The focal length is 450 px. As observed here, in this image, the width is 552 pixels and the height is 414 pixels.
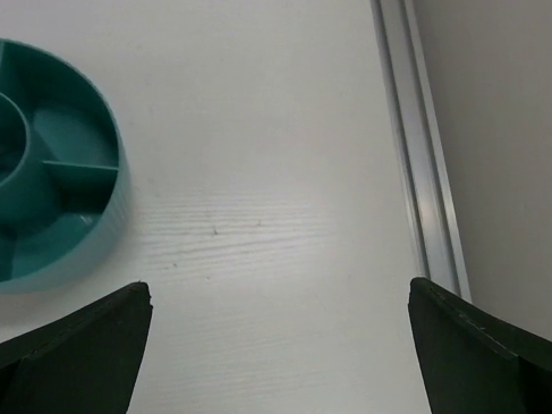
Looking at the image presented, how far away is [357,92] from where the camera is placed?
43.4 cm

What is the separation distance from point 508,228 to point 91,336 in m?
0.383

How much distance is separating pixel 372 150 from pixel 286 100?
0.303 ft

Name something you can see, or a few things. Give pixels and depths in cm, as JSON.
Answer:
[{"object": "metal rail", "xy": [415, 160], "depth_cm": 43.6}]

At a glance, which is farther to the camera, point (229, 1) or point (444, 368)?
point (229, 1)

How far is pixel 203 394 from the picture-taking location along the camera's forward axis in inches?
13.13

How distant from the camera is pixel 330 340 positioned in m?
0.365

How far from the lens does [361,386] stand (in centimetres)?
36.1

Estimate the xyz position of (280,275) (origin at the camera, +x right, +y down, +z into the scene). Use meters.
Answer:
(0.004, 0.057, 0.371)

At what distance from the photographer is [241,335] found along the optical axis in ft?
1.152

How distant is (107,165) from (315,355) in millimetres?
218

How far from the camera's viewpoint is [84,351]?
103 mm

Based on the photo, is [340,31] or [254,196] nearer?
[254,196]

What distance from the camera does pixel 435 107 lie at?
1.573 feet

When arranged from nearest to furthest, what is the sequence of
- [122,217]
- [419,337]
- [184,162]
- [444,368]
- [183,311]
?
[444,368] → [419,337] → [122,217] → [183,311] → [184,162]

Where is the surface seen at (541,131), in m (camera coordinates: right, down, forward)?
(0.216, -0.062, 0.357)

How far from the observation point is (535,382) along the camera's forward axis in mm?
67

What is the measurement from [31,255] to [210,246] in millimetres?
127
